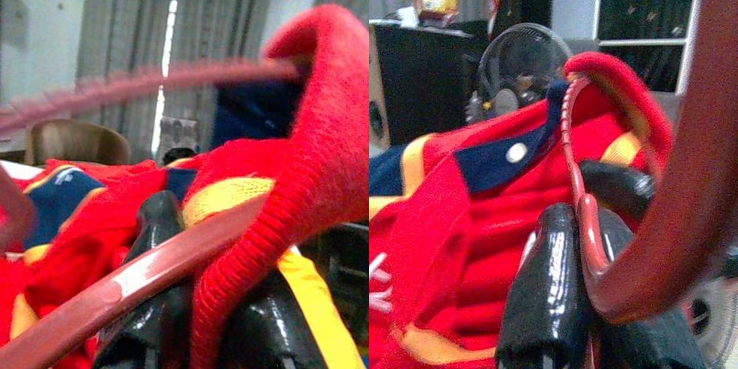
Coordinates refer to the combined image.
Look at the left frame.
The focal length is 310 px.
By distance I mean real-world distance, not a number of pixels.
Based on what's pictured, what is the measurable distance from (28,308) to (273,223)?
17.8cm

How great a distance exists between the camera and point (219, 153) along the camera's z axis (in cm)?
10.0

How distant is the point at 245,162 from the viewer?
0.089m

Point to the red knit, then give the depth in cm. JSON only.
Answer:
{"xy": [302, 162], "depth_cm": 5.6}

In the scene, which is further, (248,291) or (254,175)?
(254,175)

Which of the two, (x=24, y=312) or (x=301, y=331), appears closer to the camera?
(x=301, y=331)

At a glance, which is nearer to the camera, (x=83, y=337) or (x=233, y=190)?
(x=83, y=337)

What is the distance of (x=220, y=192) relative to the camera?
0.253ft

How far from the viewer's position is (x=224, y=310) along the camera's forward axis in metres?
0.056

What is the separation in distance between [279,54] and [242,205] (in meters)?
0.069

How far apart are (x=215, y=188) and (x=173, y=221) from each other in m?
0.014

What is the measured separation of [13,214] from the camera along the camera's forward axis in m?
0.102

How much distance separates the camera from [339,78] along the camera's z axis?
0.065 meters

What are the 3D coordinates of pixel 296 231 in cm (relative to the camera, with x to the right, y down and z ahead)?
(2.0, 0.8, 5.6)

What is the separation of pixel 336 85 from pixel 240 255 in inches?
1.55

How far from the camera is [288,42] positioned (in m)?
0.102

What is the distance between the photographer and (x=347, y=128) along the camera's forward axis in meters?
0.061

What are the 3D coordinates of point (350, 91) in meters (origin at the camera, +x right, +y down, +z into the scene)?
(0.034, -0.019, 0.065)
